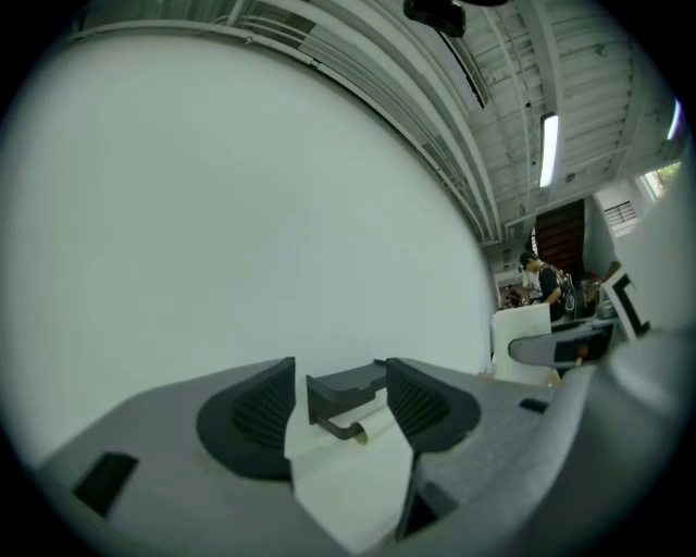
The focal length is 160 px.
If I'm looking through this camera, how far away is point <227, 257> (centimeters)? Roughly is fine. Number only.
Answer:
23
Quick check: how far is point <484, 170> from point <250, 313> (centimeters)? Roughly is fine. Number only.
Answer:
217
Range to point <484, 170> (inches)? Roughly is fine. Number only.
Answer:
48
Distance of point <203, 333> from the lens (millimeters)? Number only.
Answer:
181
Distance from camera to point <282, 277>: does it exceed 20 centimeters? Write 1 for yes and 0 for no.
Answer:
1
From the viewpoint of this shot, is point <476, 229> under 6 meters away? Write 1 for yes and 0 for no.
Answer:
1
